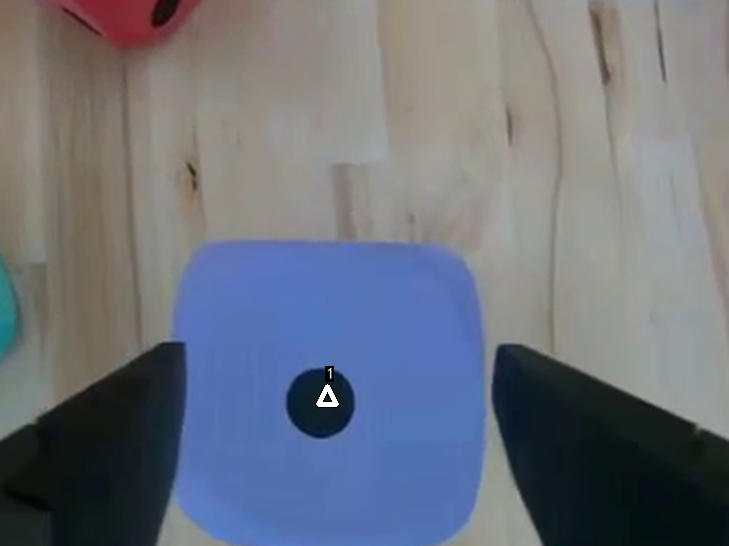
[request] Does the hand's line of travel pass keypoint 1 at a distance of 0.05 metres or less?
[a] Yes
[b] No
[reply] [a] Yes
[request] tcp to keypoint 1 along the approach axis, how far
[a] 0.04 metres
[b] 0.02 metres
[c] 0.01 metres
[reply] [a] 0.04 metres
